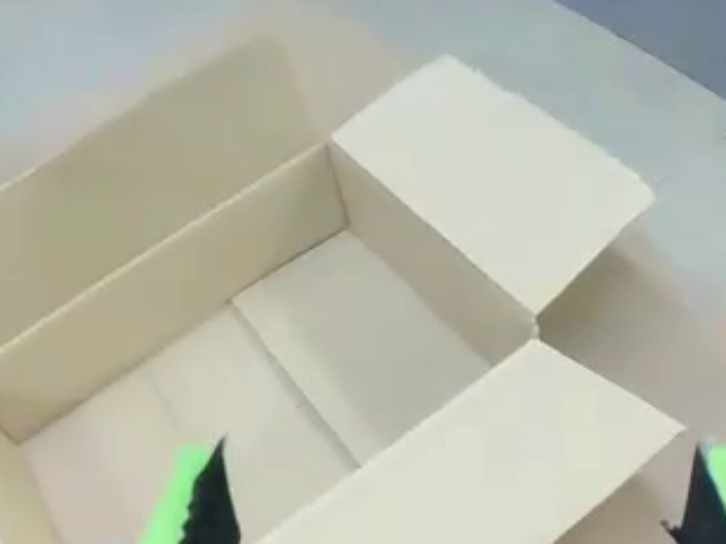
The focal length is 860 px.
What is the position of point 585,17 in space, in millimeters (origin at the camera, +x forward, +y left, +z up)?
(2126, -582, 665)

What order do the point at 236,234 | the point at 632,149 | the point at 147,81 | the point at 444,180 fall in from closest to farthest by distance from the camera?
the point at 444,180, the point at 236,234, the point at 147,81, the point at 632,149

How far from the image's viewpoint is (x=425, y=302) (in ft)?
2.187

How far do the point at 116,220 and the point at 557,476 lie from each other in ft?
1.150

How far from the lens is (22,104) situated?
2512mm

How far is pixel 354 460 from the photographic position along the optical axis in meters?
0.598

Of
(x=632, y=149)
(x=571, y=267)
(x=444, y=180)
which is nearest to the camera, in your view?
(x=571, y=267)

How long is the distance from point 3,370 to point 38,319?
0.050m

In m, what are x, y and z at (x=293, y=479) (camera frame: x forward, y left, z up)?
(0.597, 0.050, -0.148)

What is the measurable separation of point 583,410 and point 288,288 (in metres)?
0.325

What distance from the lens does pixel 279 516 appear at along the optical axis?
0.580 meters

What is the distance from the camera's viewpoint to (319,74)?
0.898m

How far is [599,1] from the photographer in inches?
85.06

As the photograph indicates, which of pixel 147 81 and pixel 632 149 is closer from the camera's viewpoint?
pixel 147 81

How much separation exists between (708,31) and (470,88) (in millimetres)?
1657

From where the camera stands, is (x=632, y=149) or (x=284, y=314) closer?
(x=284, y=314)

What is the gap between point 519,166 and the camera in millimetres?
559

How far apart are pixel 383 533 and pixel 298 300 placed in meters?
0.287

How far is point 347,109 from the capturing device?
0.848 m

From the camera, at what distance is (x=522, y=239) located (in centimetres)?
52.6

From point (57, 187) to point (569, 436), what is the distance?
1.186ft

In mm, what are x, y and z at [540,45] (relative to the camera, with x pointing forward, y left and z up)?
(2083, -449, 571)
